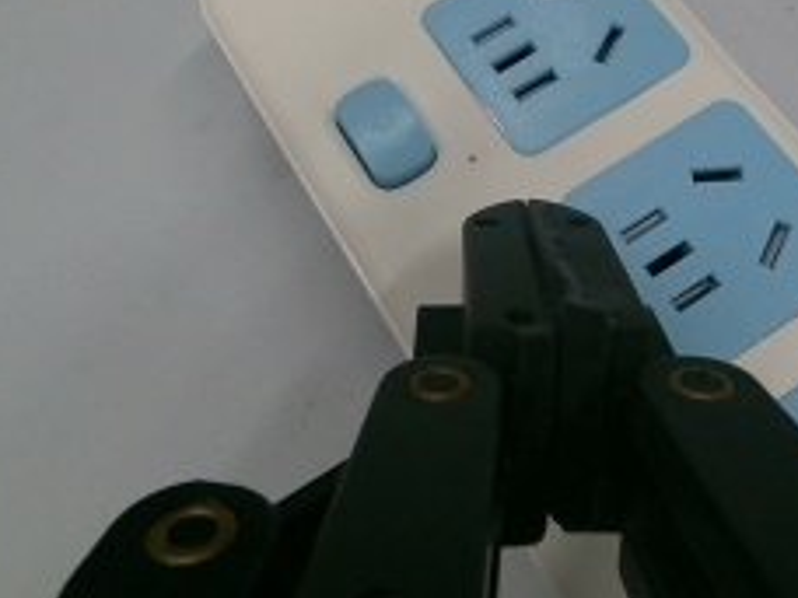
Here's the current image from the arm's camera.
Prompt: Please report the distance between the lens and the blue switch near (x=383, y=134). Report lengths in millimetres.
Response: 123mm

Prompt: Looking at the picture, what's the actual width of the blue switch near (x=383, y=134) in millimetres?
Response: 11mm

